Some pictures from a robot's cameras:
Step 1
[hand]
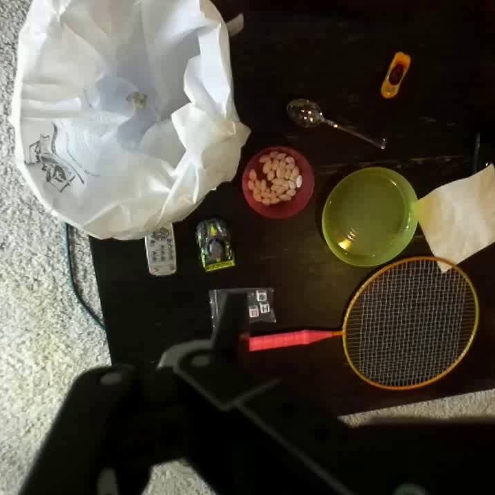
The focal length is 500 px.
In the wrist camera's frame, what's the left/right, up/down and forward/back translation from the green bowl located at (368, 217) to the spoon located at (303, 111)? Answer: 12.3 centimetres left, 17.1 centimetres up and 10.6 centimetres back
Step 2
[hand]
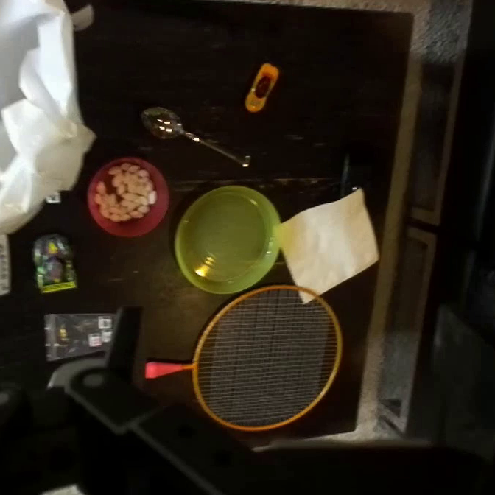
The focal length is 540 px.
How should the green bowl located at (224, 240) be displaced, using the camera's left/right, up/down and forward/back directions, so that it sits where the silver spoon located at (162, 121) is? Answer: 10.2 centimetres left, 17.9 centimetres up and 10.5 centimetres back
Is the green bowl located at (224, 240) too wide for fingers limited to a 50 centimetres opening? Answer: no
